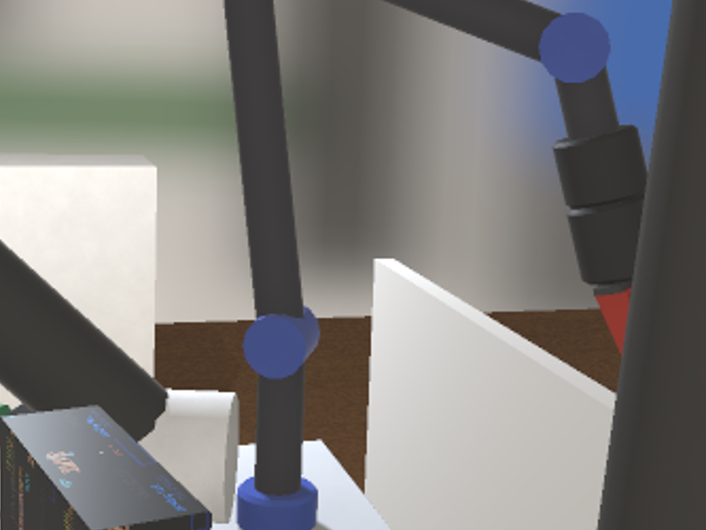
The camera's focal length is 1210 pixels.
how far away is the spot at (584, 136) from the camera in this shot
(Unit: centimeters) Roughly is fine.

I'd estimate 94 centimeters.

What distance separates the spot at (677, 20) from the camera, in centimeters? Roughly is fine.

About 31 centimeters.

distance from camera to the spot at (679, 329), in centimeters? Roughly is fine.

Approximately 31 centimeters.

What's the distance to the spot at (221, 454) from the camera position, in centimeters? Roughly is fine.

I'd say 85 centimeters.

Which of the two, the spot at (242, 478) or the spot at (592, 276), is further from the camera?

The spot at (242, 478) sits farther back.

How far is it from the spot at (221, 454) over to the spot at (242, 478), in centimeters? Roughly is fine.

That's roughly 34 centimeters.

